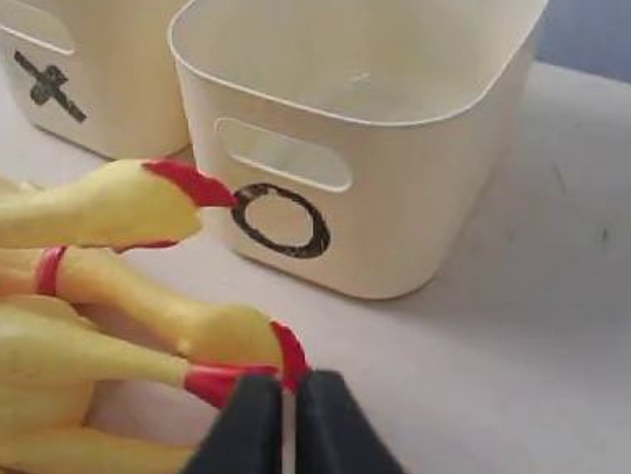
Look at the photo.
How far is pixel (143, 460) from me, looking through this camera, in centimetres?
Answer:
39.0 centimetres.
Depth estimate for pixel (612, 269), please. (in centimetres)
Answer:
50.6 centimetres.
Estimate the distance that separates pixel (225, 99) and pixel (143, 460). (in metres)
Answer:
0.182 metres.
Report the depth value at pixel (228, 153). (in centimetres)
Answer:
44.2 centimetres.
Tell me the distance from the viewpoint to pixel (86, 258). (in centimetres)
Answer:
44.0 centimetres.
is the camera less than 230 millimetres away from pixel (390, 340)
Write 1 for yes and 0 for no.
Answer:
0
